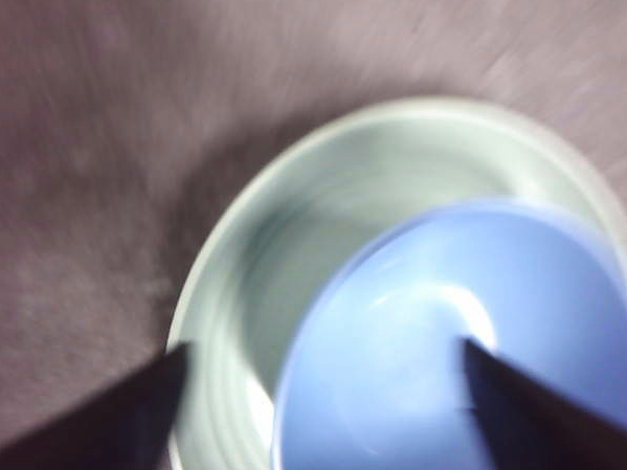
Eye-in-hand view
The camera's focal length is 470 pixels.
- Farther one, the spot at (232,248) or the spot at (527,395)?
- The spot at (232,248)
- For this image, determine the depth of the spot at (221,84). In cm, please.
- 18.0 cm
- How far is the spot at (301,277) from me, looking through this camera? In cm, please.
- 18.4 cm
- Tell me the distance between the spot at (103,463) and the spot at (151,364). In cm, please.
- 2.6 cm
- How much distance separates the camera from the spot at (151,364)? In cm, please.
- 10.7 cm
- what's the real distance the spot at (527,395) to the spot at (221,84)
In cm, please.
- 14.7 cm
